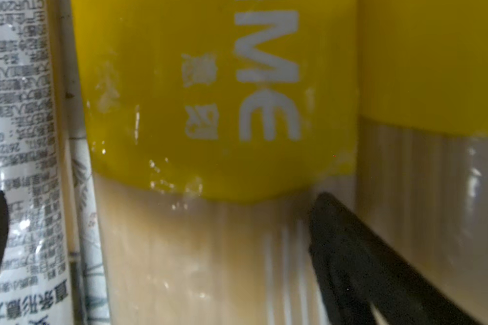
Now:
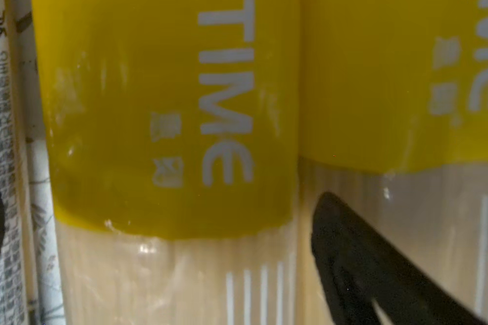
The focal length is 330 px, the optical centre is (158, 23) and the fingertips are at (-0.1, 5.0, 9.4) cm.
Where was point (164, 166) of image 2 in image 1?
[197, 115]
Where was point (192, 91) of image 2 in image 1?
[227, 32]
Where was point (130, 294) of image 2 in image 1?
[164, 254]
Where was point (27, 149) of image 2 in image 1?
[66, 103]
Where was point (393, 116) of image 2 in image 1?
[482, 66]
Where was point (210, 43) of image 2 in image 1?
out of view
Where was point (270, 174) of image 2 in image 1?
[320, 131]
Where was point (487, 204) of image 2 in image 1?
out of view
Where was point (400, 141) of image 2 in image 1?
out of view
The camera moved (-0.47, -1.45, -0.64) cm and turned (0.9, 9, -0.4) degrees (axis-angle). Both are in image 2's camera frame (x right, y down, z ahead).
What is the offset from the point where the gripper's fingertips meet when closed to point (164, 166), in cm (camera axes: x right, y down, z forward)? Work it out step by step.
Same point in image 1: (197, 115)
Lens distortion: small, but non-square pixels can throw off triangulation
Depth by eye ≈ 9.6 cm
Right of the camera ≈ 0.2 cm
Down from the camera ≈ 3.9 cm
From the fingertips = (right, down, depth) - fingertips = (0.2, 3.9, 9.6) - (-0.1, 5.0, 9.4) = (0.3, -1.1, 0.2) cm
Would the fingertips close on that exact spot? maybe
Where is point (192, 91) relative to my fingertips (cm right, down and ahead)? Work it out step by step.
Same point in image 1: (227, 32)
Lens distortion: small, but non-square pixels can throw off triangulation
Depth by eye ≈ 9.3 cm
Right of the camera = (x - centre x) * depth / focal length = (192 - 158) * 9.3 / 330 = 1.0 cm
Down from the camera = (y - centre y) * depth / focal length = (91 - 23) * 9.3 / 330 = 1.9 cm
From the fingertips = (right, down, depth) - fingertips = (1.0, 1.9, 9.3) - (-0.1, 5.0, 9.4) = (1.1, -3.1, -0.1) cm
Would the fingertips close on that exact spot? no
